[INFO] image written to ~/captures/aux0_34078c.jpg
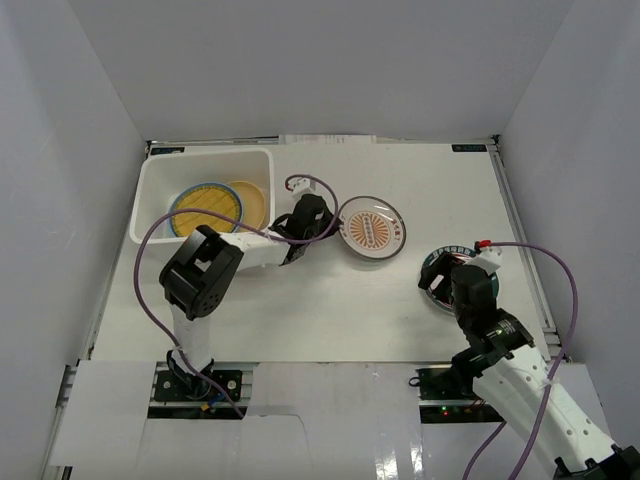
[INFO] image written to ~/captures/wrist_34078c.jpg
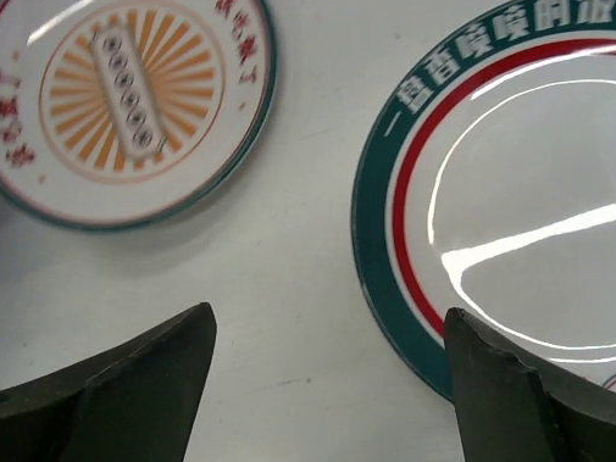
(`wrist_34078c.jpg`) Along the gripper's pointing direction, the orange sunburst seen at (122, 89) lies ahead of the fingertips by 219 mm.
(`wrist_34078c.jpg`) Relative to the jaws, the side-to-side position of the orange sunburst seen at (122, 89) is 151 mm left.
